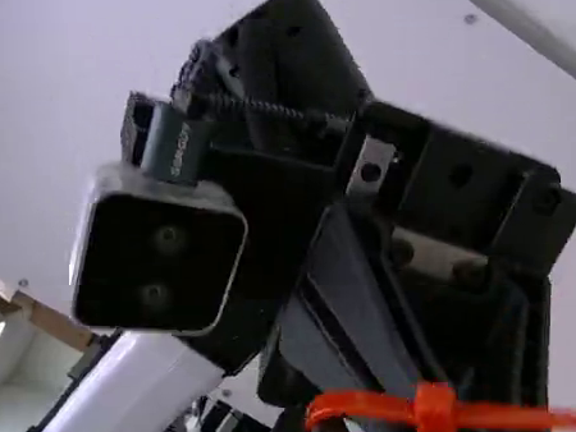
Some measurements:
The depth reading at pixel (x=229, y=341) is 24.6 cm.
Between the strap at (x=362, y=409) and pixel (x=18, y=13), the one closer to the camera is the strap at (x=362, y=409).
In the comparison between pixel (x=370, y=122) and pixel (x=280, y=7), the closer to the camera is pixel (x=370, y=122).
